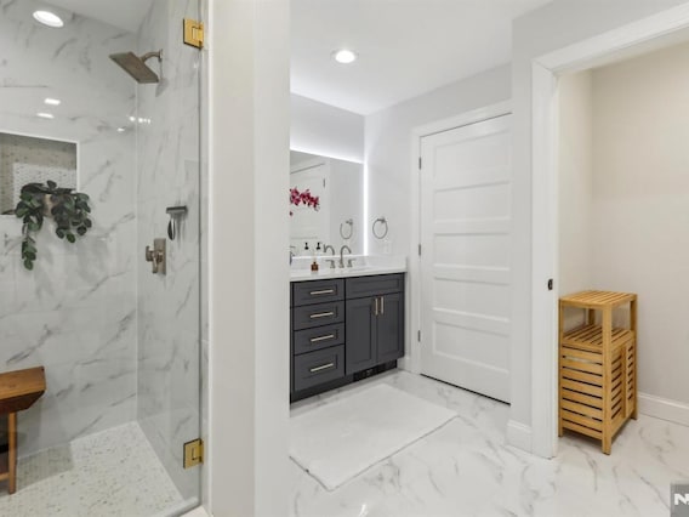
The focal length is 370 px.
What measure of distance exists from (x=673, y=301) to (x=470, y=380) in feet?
4.89

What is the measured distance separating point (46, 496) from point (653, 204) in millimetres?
3737

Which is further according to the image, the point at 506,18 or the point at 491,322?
the point at 491,322

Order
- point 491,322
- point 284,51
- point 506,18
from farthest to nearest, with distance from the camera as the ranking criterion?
point 491,322 > point 506,18 > point 284,51

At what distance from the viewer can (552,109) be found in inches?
77.4

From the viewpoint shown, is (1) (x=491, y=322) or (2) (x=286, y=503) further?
(1) (x=491, y=322)

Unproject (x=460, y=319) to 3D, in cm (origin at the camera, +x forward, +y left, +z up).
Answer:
(305, -97, -51)

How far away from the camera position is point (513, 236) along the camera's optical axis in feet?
6.99

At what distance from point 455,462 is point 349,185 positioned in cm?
252

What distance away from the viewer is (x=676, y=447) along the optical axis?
80.4 inches

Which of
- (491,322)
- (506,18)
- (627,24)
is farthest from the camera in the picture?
(491,322)

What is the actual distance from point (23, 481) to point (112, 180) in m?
1.48

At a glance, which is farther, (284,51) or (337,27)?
(337,27)

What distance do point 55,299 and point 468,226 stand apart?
273 centimetres

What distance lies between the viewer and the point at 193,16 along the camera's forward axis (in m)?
1.46

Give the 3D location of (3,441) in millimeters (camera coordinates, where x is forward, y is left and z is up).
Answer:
(1759, 1558, -835)

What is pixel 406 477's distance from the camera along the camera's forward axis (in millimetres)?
1861

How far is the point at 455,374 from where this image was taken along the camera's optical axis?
3.08m

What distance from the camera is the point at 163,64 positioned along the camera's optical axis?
172 cm

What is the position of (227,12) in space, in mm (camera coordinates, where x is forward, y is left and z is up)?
(1288, 399, 842)

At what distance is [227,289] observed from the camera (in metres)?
1.32

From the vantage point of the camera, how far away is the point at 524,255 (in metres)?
2.07

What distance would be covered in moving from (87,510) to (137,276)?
3.65 feet
